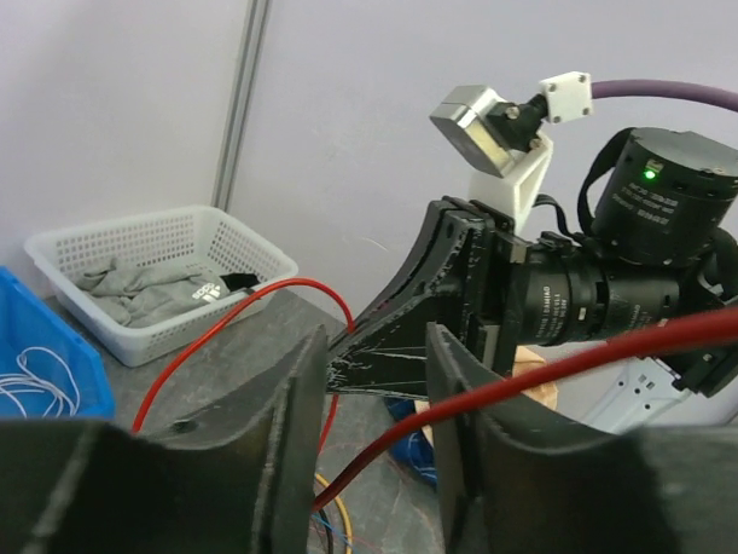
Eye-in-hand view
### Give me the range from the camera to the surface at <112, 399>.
Somewhere near 56.4 cm.

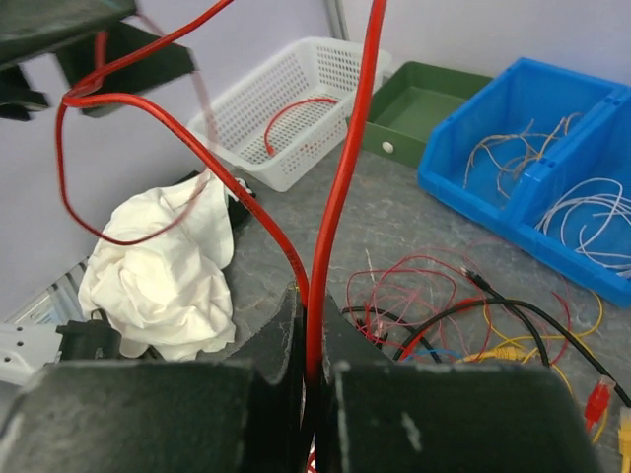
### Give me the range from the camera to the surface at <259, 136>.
Somewhere near 82.5 cm.

